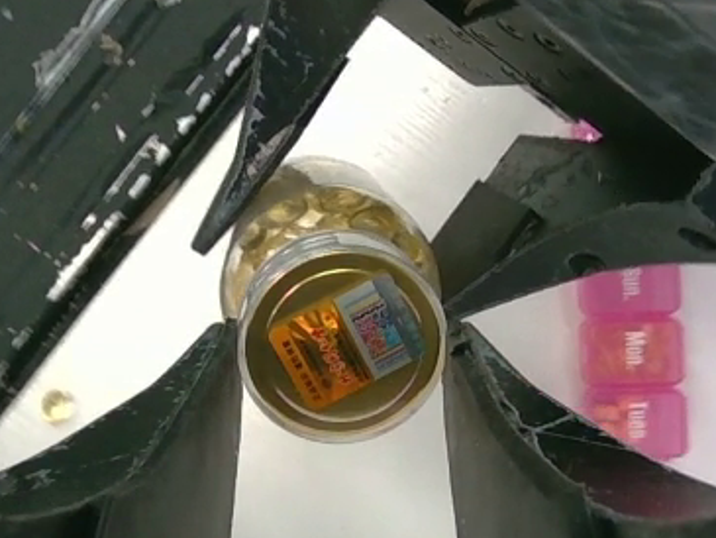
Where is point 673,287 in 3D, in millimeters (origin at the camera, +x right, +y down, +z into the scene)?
(127, 7, 307)

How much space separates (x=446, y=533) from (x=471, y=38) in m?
0.14

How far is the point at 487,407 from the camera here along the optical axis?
4.10 inches

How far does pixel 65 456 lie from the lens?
8.4 cm

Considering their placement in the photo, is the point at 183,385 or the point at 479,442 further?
the point at 183,385

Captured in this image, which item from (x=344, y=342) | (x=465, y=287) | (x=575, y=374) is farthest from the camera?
(x=575, y=374)

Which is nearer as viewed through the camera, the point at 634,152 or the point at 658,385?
the point at 634,152

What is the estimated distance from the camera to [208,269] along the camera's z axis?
1.092 feet

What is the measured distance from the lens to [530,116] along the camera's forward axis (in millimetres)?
333

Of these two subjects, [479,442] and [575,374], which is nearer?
[479,442]

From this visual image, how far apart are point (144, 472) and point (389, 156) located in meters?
0.27

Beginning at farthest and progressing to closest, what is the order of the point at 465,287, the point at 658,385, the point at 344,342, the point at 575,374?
the point at 575,374 > the point at 658,385 > the point at 465,287 > the point at 344,342

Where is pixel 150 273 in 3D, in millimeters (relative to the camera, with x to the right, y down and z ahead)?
(-91, 2, 333)

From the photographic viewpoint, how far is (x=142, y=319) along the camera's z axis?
1.090ft

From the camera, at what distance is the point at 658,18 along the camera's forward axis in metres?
0.07

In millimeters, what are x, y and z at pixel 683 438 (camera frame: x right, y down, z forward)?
(129, 67, 303)

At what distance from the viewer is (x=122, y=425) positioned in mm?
95

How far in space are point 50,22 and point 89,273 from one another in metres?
0.11

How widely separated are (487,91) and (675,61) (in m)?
0.27

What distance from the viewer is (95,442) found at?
0.291 feet

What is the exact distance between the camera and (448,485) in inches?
2.91

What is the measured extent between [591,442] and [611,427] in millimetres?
235

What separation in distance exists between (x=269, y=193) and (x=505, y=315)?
0.17m
